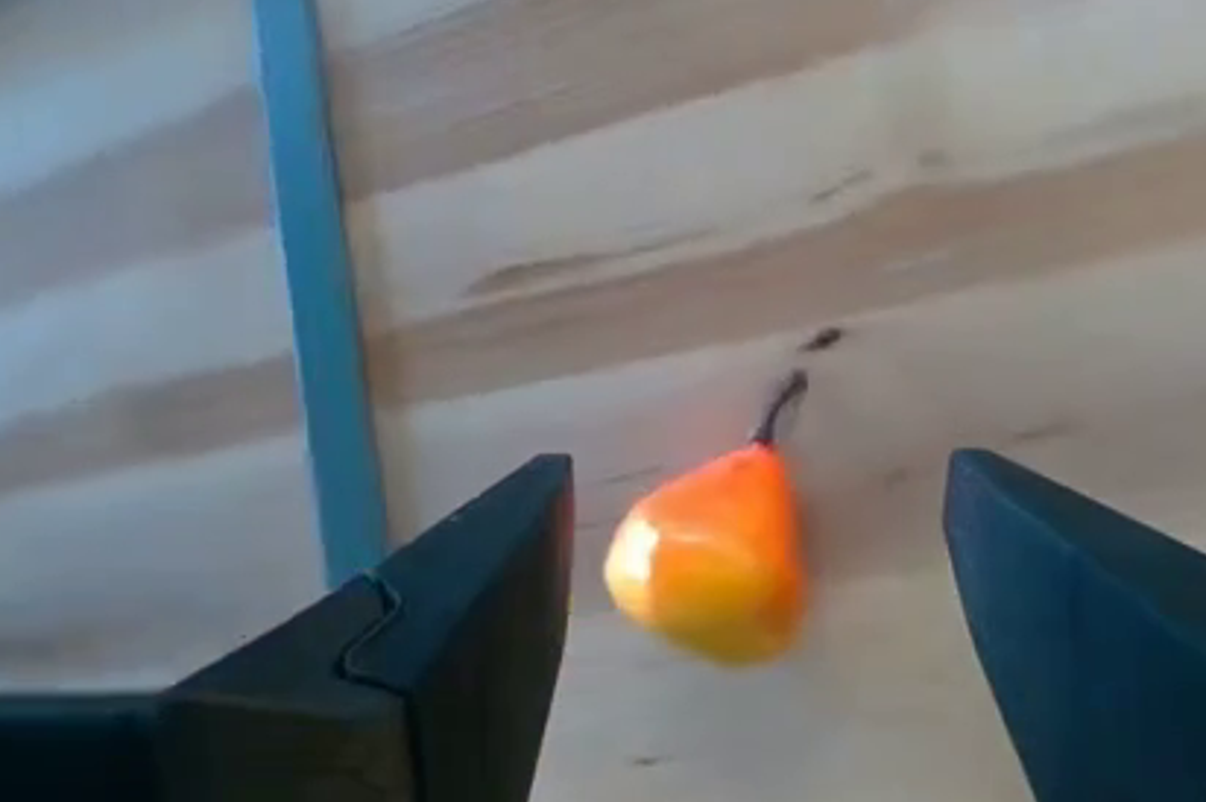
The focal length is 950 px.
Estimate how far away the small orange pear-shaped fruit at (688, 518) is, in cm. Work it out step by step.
Real size ≈ 2.7 cm
Endpoints: (624, 518), (800, 518)
Apparent size = 800 - 624 = 176 px
Distance = focal length · real size / apparent size = 950 · 2.7 / 176 = 14.6 cm
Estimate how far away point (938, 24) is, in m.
0.15
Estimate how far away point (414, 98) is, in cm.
18.6
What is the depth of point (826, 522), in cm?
15.5
